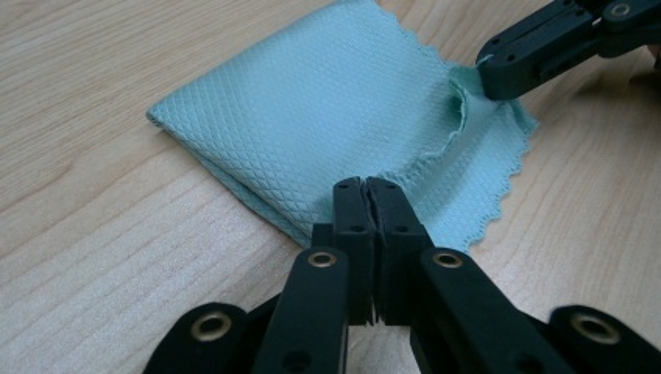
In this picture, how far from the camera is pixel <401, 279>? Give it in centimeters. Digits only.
7.5
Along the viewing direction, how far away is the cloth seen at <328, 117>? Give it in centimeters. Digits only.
14.0
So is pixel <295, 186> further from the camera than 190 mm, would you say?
no
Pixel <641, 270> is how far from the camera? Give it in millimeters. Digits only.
132
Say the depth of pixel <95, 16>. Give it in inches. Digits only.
6.3
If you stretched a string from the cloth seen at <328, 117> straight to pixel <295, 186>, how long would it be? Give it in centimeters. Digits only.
4.9
